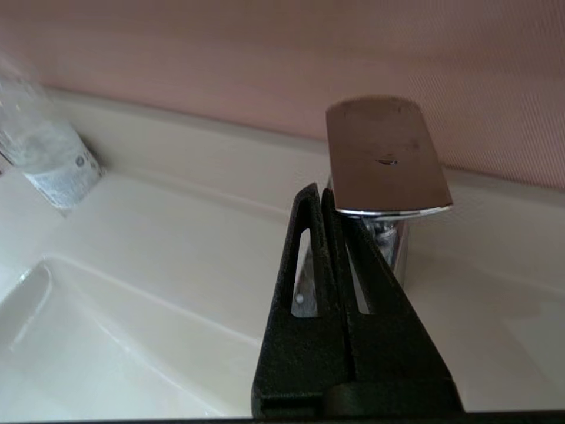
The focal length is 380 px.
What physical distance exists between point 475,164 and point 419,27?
0.255ft

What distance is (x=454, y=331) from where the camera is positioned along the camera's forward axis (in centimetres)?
22.6

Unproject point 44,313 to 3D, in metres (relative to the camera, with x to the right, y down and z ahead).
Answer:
(-0.224, 0.096, 0.363)

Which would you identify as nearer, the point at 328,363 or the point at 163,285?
the point at 328,363

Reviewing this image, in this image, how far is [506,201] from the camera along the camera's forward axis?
0.198 m

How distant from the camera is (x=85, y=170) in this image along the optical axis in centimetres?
37.7

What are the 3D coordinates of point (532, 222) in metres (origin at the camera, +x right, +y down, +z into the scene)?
(0.136, 0.006, 0.199)

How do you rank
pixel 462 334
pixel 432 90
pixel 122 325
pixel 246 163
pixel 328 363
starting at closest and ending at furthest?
pixel 328 363 → pixel 432 90 → pixel 462 334 → pixel 246 163 → pixel 122 325

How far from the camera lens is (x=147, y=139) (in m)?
0.318

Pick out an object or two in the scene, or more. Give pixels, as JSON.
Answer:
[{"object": "chrome faucet", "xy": [385, 159]}]

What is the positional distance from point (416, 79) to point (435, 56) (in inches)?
0.56

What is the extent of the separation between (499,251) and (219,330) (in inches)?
7.46

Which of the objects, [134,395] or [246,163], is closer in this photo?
[246,163]

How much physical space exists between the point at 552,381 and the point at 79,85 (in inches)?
15.81

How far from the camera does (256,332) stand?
25.4 centimetres

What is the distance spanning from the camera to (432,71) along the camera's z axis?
0.580ft

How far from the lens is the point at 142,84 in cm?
29.1

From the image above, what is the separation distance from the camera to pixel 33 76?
12.92 inches
